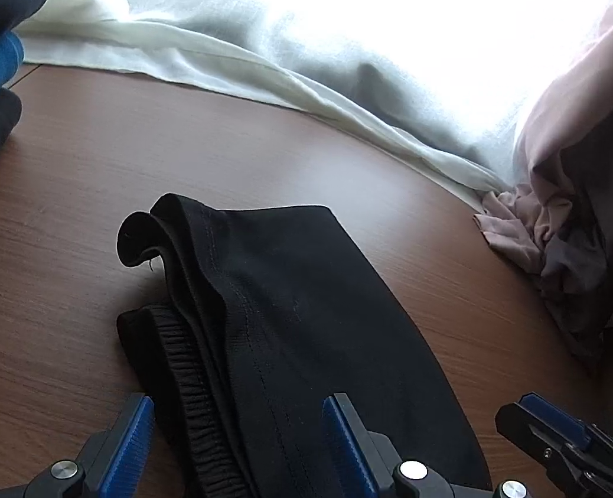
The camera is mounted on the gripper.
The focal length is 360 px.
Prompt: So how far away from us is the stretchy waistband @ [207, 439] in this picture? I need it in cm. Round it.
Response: Around 11 cm.

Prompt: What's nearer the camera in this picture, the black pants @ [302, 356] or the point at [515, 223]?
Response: The black pants @ [302, 356] sits closer.

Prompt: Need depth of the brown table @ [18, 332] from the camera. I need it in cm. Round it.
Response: The camera is 12 cm from the brown table @ [18, 332].

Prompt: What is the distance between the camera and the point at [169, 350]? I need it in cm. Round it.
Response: Roughly 13 cm.

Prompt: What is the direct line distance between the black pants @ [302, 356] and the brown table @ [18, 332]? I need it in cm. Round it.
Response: About 13 cm apart.

